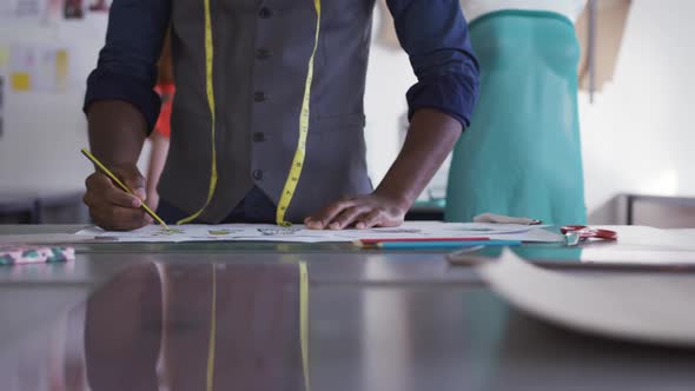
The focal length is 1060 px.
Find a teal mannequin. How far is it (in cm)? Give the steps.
Pixel: (521, 123)
Edge pixels: (514, 214), (530, 12)
Apparent span = √((530 − 514)² + (214 − 12)²) = 203 px
Real span ≈ 45.0 cm
Distance from the camera = focal length × real span ÷ apparent span = 1060 × 45.0 ÷ 203 = 235.0 cm
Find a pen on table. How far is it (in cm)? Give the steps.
Pixel: (443, 244)
Edge pixels: (376, 246), (521, 243)
Apparent span = √((521 − 376)² + (246 − 243)²) = 145 px
Real span ≈ 17.0 cm
Distance from the camera = focal length × real span ÷ apparent span = 1060 × 17.0 ÷ 145 = 124.3 cm
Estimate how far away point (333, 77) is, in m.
1.934
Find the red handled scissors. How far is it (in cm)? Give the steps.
Pixel: (586, 233)
Edge pixels: (560, 231), (616, 234)
Apparent span = √((616 − 560)² + (234 − 231)²) = 56 px
Real span ≈ 7.2 cm
Distance from the camera = focal length × real span ÷ apparent span = 1060 × 7.2 ÷ 56 = 136.3 cm
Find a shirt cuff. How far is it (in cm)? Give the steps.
Pixel: (123, 93)
Edge pixels: (87, 80), (159, 108)
Apparent span = √((159 − 87)² + (108 − 80)²) = 77 px
Real span ≈ 14.1 cm
Distance from the camera = focal length × real span ÷ apparent span = 1060 × 14.1 ÷ 77 = 194.1 cm
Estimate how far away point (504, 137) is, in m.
2.336
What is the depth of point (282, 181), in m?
1.852
